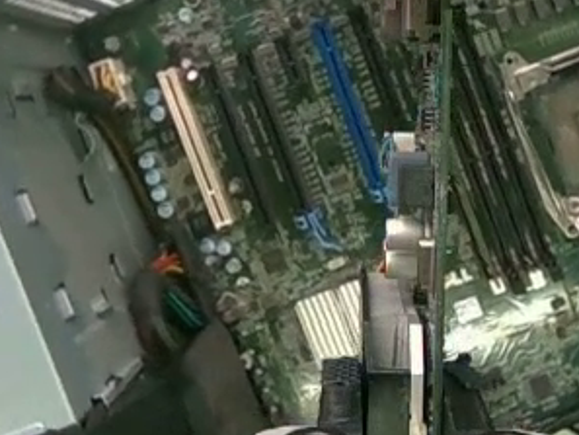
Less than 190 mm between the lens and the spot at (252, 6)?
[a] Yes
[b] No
[b]
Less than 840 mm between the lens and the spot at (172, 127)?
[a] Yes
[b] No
[a]
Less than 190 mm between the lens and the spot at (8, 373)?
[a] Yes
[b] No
[b]
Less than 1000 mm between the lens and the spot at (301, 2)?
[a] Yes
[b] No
[a]
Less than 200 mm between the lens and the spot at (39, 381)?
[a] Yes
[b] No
[b]
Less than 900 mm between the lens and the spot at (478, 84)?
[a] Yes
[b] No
[a]
